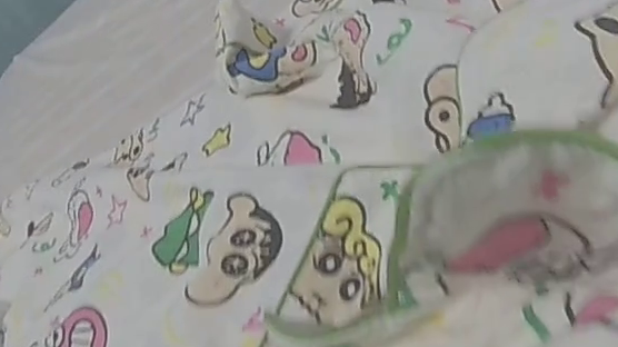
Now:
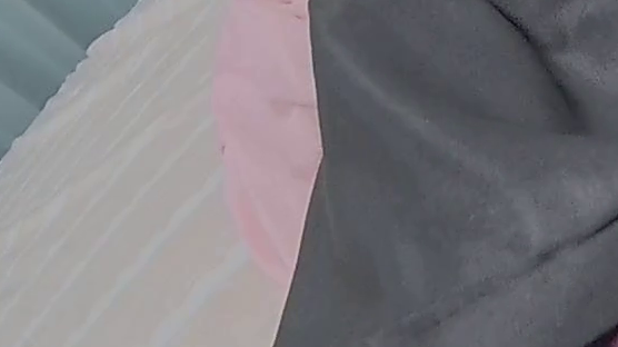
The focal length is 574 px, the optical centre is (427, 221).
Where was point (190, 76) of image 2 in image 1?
out of view
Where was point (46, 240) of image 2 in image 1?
out of view
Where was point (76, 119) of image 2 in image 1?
out of view
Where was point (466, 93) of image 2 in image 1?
out of view
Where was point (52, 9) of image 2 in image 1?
out of view
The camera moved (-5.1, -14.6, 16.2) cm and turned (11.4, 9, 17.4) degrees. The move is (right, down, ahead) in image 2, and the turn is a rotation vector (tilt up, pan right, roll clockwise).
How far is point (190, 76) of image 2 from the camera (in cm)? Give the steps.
In image 1: out of view, so can't triangulate
Depth ≈ 45.6 cm
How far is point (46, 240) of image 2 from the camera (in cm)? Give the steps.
In image 1: out of view, so can't triangulate
Depth ≈ 46.8 cm
